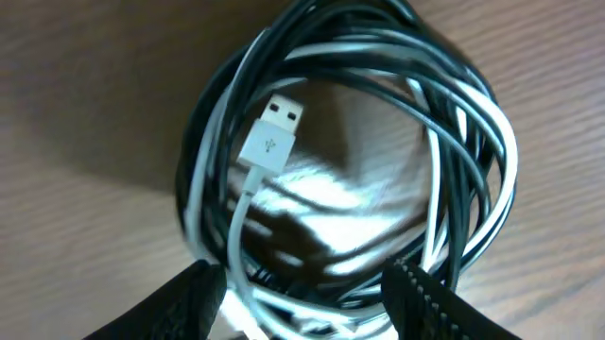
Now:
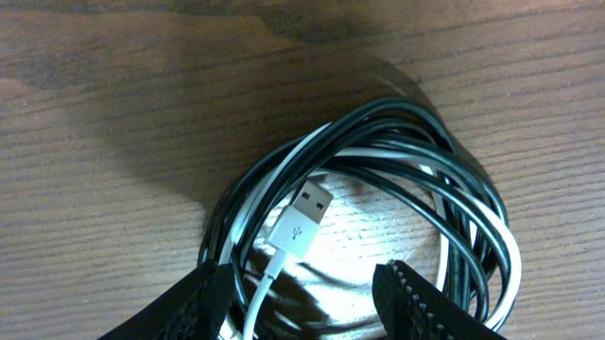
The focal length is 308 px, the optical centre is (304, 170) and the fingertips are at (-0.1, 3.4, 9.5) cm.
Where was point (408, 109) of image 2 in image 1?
out of view
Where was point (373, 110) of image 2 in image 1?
out of view
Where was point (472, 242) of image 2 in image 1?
[463, 134]
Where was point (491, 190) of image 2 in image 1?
[475, 74]
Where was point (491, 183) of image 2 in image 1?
[475, 68]
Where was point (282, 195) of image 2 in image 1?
[246, 110]
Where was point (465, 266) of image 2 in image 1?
[460, 163]
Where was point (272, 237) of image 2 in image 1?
[243, 152]
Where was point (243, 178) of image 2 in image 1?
[198, 100]
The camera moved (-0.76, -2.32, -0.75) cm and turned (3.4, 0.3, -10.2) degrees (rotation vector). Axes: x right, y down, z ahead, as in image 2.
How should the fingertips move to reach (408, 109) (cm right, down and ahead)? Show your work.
In image 1: out of view, so can't triangulate
Depth ≈ 9.7 cm
Right of the camera = (x − centre x) × depth / focal length = (408 − 304) × 9.7 / 308 = 3.3 cm
Down from the camera = (y − centre y) × depth / focal length = (109 − 170) × 9.7 / 308 = -1.9 cm
Offset = (right, down, depth) − fingertips = (3.3, -1.9, 9.7) − (-0.1, 3.4, 9.5) = (3.4, -5.3, 0.2) cm
Would closing now pinch that exact spot? no
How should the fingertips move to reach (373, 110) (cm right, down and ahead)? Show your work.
In image 1: out of view, so can't triangulate
Depth ≈ 9.4 cm
Right of the camera = (x − centre x) × depth / focal length = (373 − 304) × 9.4 / 308 = 2.1 cm
Down from the camera = (y − centre y) × depth / focal length = (110 − 170) × 9.4 / 308 = -1.8 cm
Offset = (right, down, depth) − fingertips = (2.1, -1.8, 9.4) − (-0.1, 3.4, 9.5) = (2.2, -5.2, -0.1) cm
Would closing now pinch that exact spot? no
